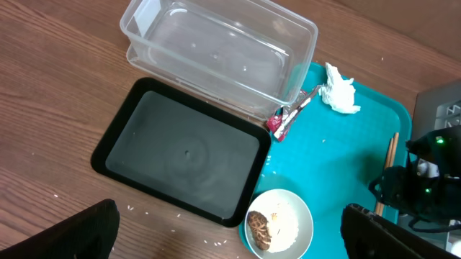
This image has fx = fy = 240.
> What distance is there between the bowl at pixel (276, 197) and the tissue at pixel (336, 91)? Give it in m. Answer in JSON.
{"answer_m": 0.253}
> Tell me the distance between the black tray at pixel (180, 150) and the teal tray at pixel (325, 170). Give it in m. Answer in JSON.
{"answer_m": 0.294}
> I need the length of the black tray at pixel (180, 150). Give it in m. Answer in JSON.
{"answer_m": 0.284}
> Could you tell me the width of the black tray at pixel (180, 150)? Give it in m. Answer in JSON.
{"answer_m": 0.192}
